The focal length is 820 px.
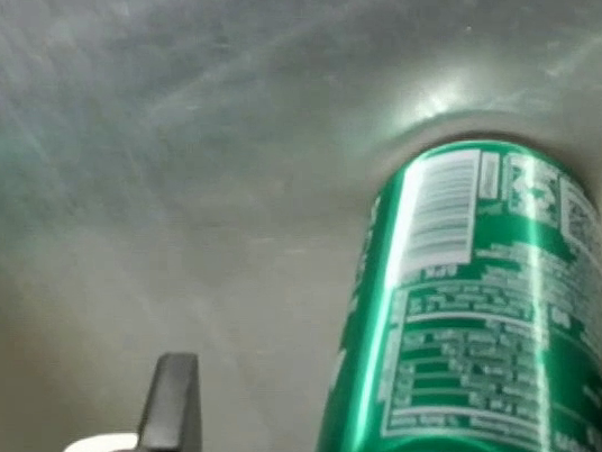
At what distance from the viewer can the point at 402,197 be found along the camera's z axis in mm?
193

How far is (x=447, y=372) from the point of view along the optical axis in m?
0.143

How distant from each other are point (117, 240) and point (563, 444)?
5.31 inches

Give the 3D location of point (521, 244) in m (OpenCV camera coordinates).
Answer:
(0.045, 0.004, 0.171)

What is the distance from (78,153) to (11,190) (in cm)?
2.0

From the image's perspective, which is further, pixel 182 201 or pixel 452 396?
pixel 182 201

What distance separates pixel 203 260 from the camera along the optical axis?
231 mm

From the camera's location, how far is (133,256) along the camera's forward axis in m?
0.230

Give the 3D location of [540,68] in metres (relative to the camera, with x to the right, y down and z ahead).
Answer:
(0.051, -0.033, 0.183)

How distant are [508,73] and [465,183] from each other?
0.025m

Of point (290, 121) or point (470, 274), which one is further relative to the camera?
point (290, 121)

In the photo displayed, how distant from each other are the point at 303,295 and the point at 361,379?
84mm

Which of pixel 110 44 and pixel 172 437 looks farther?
pixel 110 44

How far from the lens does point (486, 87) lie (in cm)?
18.9

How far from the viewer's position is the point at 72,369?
0.791 feet

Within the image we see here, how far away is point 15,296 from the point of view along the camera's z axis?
22.1cm

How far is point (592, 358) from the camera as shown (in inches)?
6.12
